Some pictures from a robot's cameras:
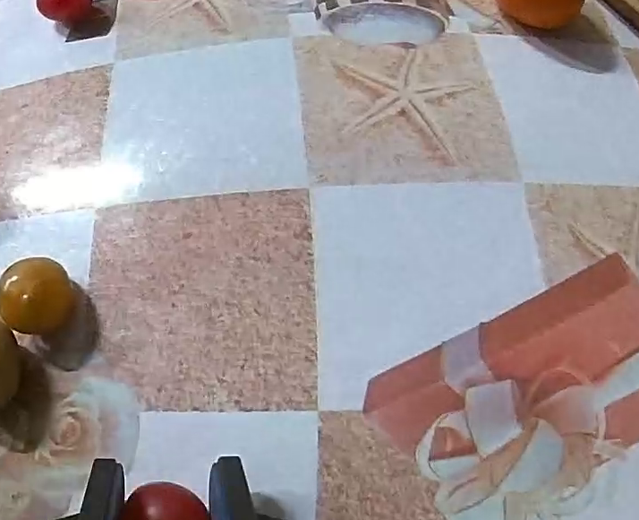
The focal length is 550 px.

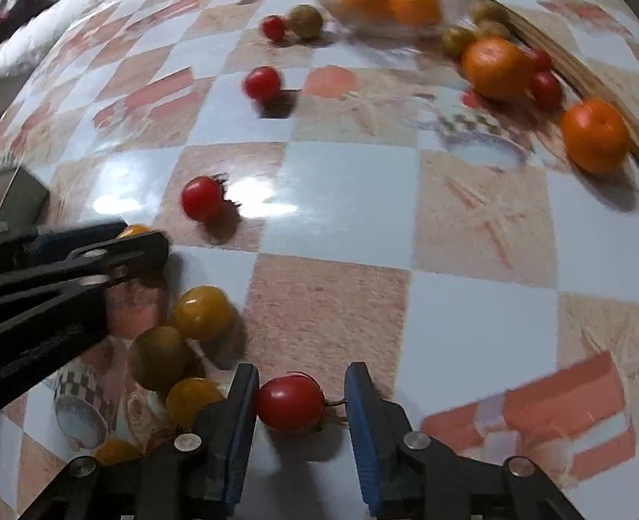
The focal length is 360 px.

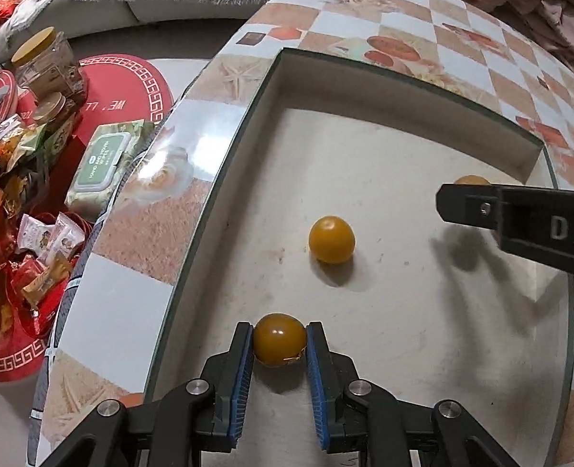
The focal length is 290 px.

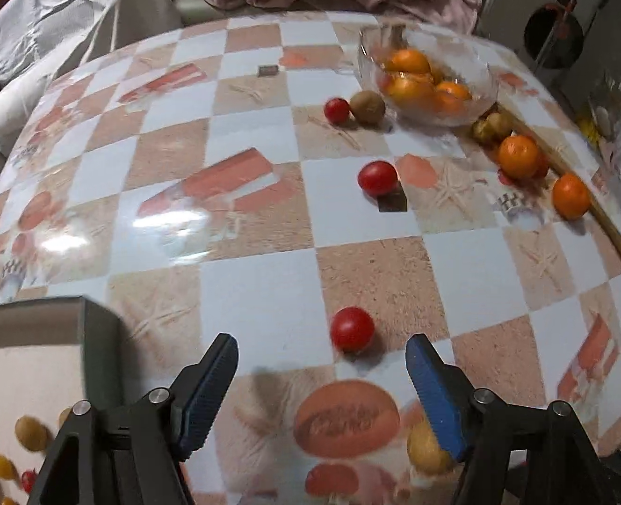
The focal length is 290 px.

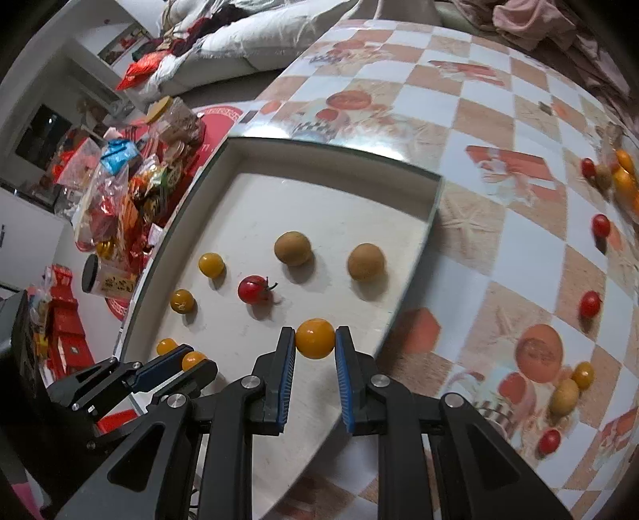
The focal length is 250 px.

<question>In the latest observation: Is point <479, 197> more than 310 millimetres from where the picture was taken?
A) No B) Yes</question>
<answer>A) No</answer>
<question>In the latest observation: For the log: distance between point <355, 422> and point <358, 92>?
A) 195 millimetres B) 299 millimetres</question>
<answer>B) 299 millimetres</answer>
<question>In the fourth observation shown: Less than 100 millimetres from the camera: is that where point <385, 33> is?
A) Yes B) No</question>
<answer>B) No</answer>
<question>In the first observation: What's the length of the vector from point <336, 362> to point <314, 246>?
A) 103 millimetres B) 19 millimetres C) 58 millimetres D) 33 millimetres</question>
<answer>D) 33 millimetres</answer>
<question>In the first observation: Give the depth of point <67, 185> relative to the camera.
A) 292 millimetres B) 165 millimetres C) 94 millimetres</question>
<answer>B) 165 millimetres</answer>
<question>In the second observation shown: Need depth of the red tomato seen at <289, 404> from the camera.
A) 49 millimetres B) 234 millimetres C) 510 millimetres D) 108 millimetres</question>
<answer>D) 108 millimetres</answer>
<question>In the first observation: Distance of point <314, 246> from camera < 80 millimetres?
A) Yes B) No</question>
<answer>B) No</answer>
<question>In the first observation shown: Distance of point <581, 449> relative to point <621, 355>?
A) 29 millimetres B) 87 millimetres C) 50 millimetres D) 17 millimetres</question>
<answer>A) 29 millimetres</answer>
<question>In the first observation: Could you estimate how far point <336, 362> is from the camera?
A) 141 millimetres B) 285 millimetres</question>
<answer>A) 141 millimetres</answer>
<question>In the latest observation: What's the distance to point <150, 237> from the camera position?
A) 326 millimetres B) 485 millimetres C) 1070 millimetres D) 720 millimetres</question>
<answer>B) 485 millimetres</answer>
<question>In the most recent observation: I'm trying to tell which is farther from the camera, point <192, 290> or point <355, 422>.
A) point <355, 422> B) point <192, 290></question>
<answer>B) point <192, 290></answer>
